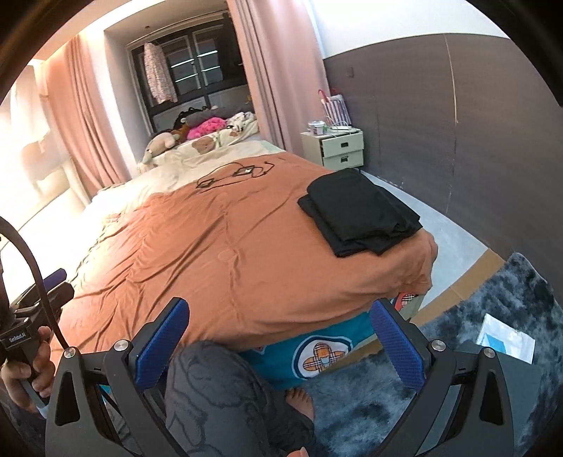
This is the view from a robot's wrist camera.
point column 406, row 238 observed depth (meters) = 0.453
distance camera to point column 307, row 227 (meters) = 0.532
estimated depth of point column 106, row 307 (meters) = 0.456
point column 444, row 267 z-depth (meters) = 0.810
